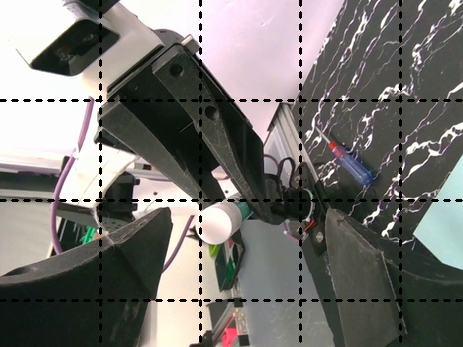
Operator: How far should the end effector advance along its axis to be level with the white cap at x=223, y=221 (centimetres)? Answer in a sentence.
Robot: That'd be 1.6 cm.
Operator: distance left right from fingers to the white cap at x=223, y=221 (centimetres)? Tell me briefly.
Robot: About 1.5 cm to the left, I think.
